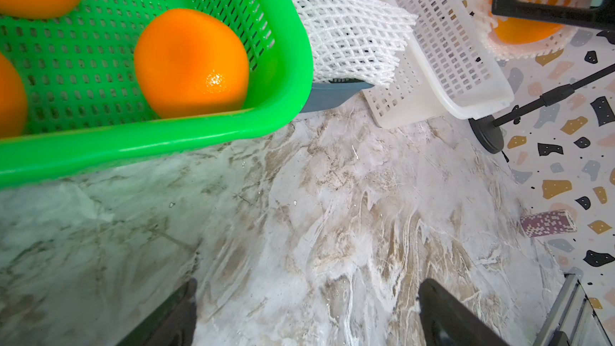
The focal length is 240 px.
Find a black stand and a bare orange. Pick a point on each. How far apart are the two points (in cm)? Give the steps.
Black stand: at (485, 126), depth ~ 51.6 cm
Bare orange: at (191, 61), depth ~ 14.2 cm
Gap across the image ~ 45.4 cm
Depth gap = 51.6 - 14.2 = 37.4 cm
Total distance = sqrt(gap across the image**2 + depth gap**2) = sqrt(45.4**2 + 37.4**2) = 58.8 cm
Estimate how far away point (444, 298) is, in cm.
8.0
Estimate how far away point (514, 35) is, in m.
0.197
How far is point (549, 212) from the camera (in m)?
0.443
